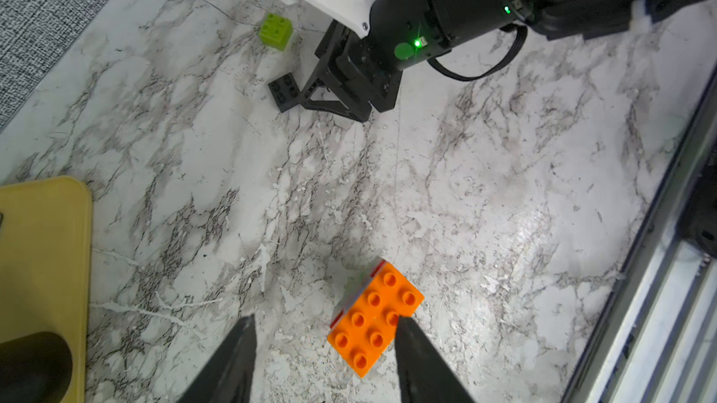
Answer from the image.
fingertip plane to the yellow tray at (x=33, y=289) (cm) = 17
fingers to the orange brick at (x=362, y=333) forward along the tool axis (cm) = 6
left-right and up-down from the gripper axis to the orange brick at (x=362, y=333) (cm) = 3 right; 9 down
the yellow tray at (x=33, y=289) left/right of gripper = left
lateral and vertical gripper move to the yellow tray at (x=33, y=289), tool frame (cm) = 32 left; 17 down
